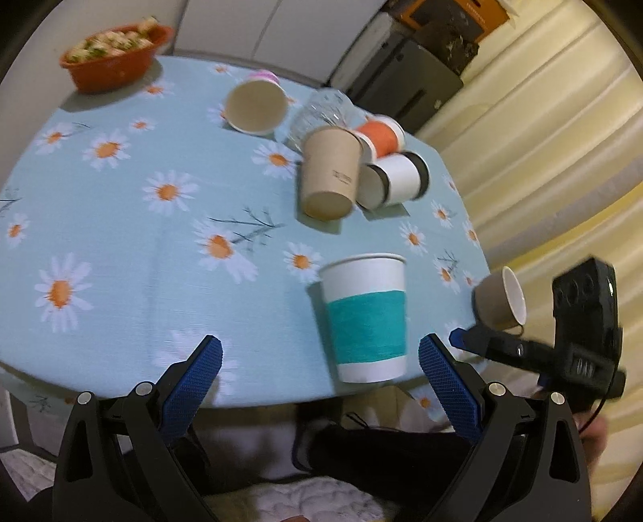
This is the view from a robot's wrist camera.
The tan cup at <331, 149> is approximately 0.056 m in width.
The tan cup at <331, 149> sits 0.228 m from the camera.
